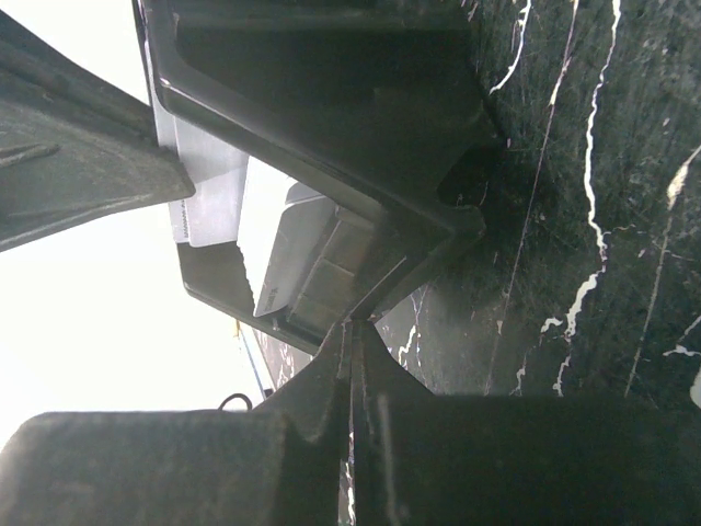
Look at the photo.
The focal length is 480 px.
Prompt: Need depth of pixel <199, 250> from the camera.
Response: 0.186 m

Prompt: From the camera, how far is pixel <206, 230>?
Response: 0.171 m

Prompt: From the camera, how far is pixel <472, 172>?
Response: 0.132 m

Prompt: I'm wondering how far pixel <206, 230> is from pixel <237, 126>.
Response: 0.087 m

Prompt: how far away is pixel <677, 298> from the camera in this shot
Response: 0.083 m

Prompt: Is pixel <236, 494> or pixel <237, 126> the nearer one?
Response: Pixel <236, 494>

